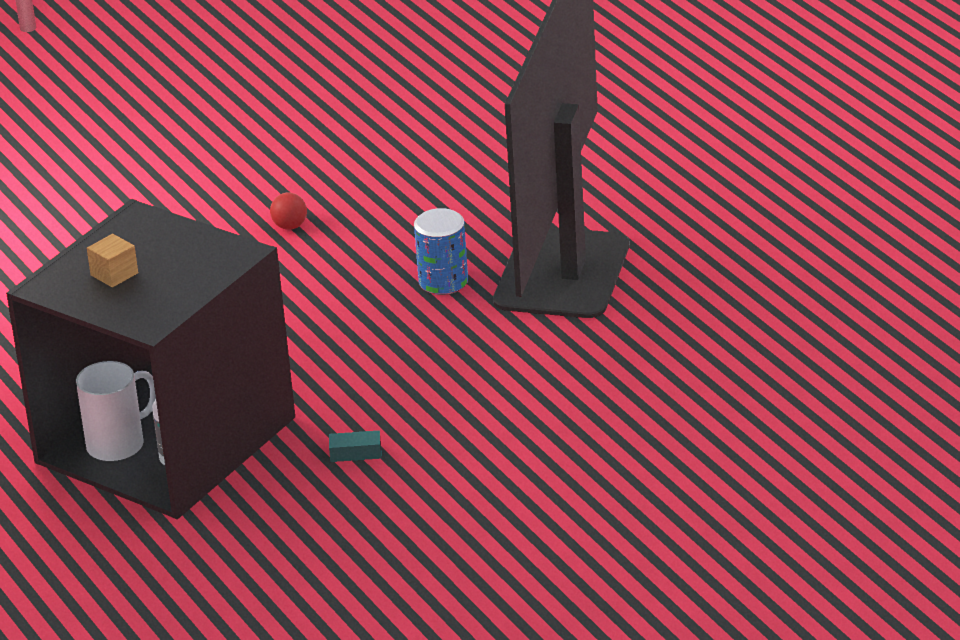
how far between the ball at pixel (288, 211) and the can at pixel (441, 251)
Straight line: 0.30 m.
What's the camera's distance to the spot at (225, 126)?
Approximately 5.23 m.
Depth estimate for the can at pixel (441, 251), please.
Looks like 4.75 m.
How far into the scene is the block at pixel (112, 260), counting from the camera?
Roughly 4.33 m from the viewpoint.
depth from camera for the ball at pixel (288, 211)
Around 4.93 m.
Is the camera more than 3 m away from the monitor at pixel (553, 175)? (Y/N)
Y
Distance of the spot at (507, 75) from the lens?
Depth: 5.32 m.
The spot at (388, 503) is how far from the camera?
The depth is 4.39 m.
